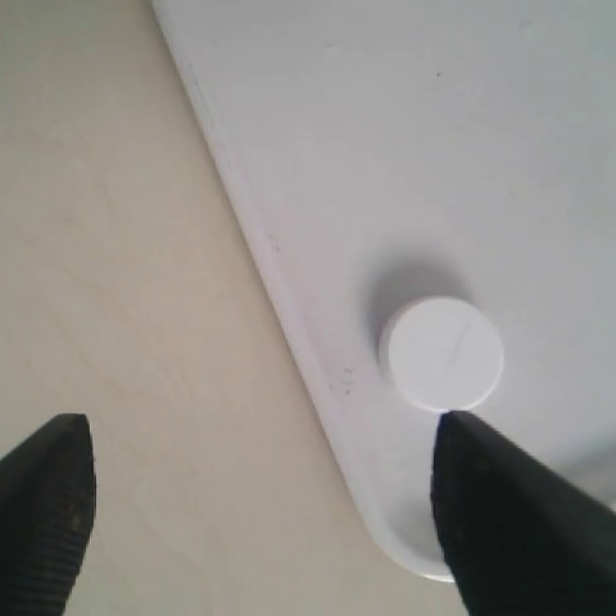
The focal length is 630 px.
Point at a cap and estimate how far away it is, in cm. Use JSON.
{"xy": [442, 356], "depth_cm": 20.8}
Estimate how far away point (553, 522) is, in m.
0.079
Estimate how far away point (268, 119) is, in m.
0.233
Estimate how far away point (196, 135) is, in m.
0.235
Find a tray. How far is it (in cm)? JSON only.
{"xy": [516, 140], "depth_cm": 22.9}
